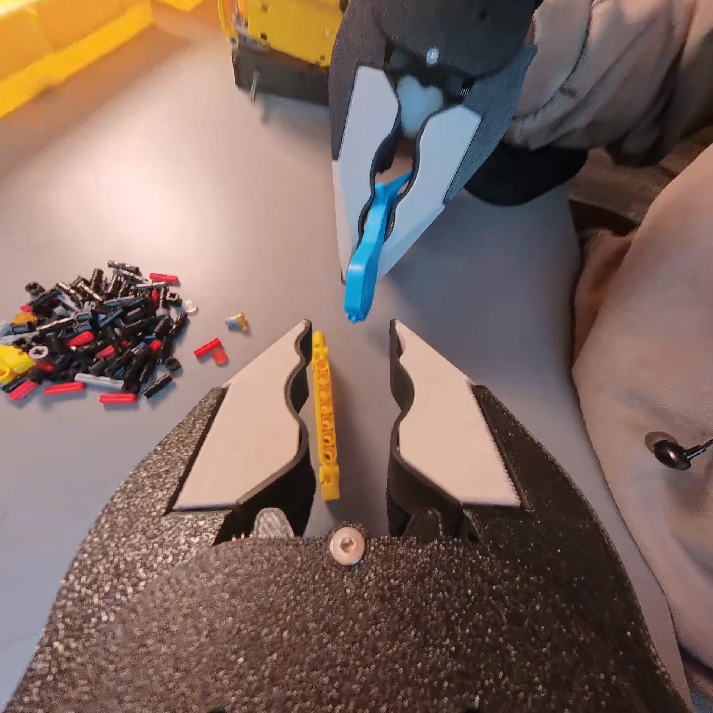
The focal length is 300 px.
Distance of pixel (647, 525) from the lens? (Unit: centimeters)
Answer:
17.7 cm.
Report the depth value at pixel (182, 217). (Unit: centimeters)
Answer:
21.5 cm.
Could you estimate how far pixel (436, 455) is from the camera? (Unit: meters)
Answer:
0.073 m.
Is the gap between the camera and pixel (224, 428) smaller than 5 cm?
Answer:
No.
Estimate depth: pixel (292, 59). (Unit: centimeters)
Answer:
26.1 cm.
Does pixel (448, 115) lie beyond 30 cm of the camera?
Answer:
No.
